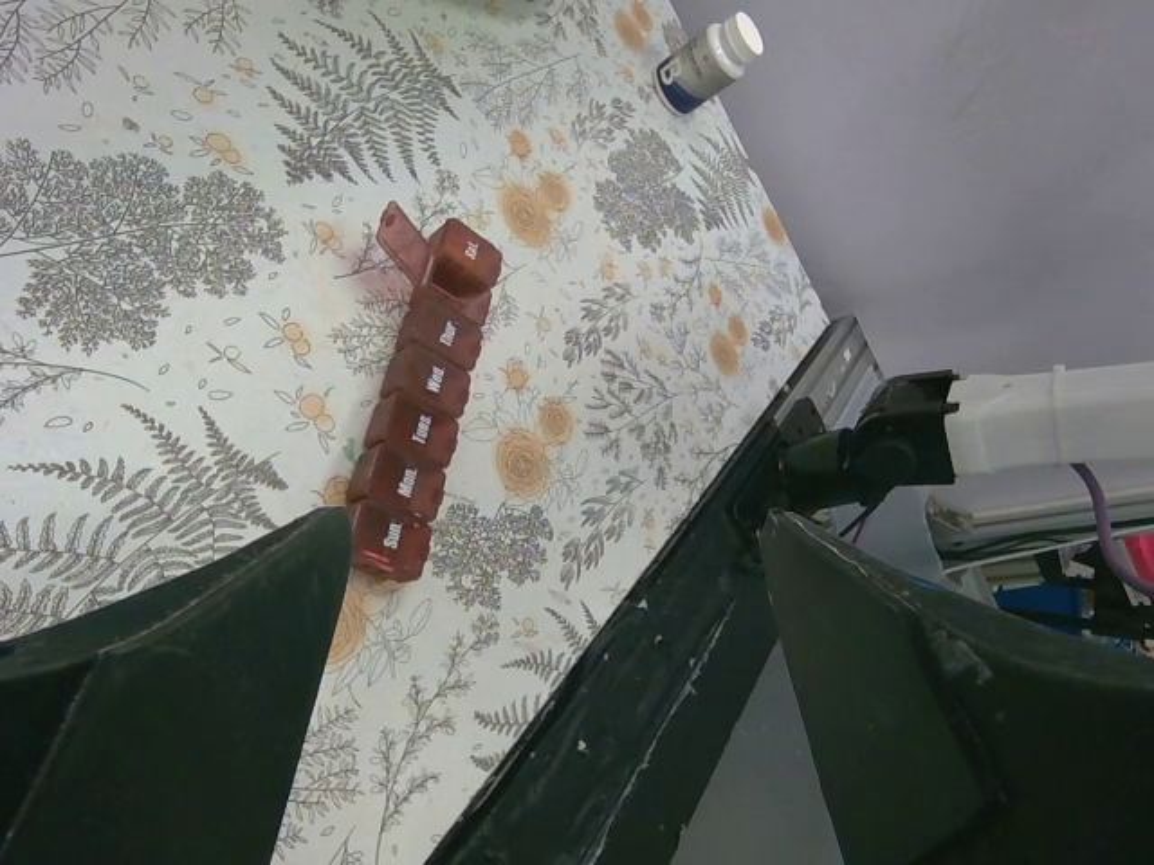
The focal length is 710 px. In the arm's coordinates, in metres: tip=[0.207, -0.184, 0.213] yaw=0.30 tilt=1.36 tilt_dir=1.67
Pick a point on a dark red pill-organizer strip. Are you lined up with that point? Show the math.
Dark red pill-organizer strip: pixel (455, 265)
Where the gripper would land, going straight down: (225, 623)
Offset right in the picture ≈ 0.073 m
Offset up in the picture ≈ 0.193 m
Picture right, in the arm's axes = (cos(yaw), sin(yaw)) = (cos(0.30), sin(0.30)) = (0.955, 0.296)
Picture up, in the arm's axes = (-sin(yaw), cos(yaw)) = (-0.296, 0.955)
Move = offset right × picture right + offset up × picture up = 0.073 × (0.955, 0.296) + 0.193 × (-0.296, 0.955) = (0.013, 0.206) m
Goal = tip + move = (0.207, -0.184) + (0.013, 0.206) = (0.220, 0.022) m
Distance to move = √(0.013² + 0.206²) = 0.206 m
Lined up (within 0.02 m)? 0.206 ≥ 0.02, so no
